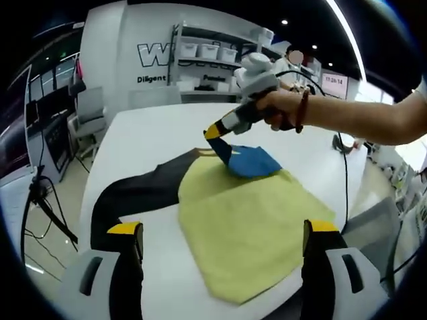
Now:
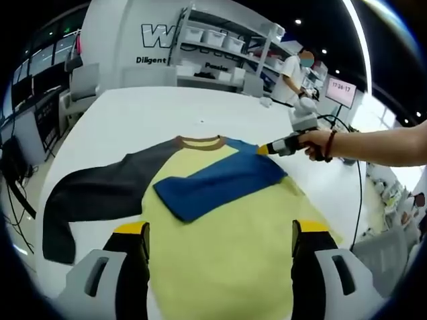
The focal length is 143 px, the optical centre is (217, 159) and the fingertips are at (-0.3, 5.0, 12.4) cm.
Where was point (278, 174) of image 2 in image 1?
[274, 167]
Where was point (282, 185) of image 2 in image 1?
[278, 176]
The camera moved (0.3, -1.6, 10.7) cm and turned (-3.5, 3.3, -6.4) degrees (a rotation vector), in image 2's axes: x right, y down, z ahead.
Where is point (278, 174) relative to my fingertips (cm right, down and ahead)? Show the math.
Same point in image 1: (274, 167)
Lens distortion: too large to triangulate
Depth by eye ≈ 33.2 cm
Right of the camera ≈ 15.2 cm
Down from the camera ≈ 3.6 cm
Offset = (right, down, depth) − fingertips = (15.2, 3.6, 33.2) − (-0.3, 5.0, 12.4) = (15.5, -1.4, 20.8) cm
Between the fingers? no
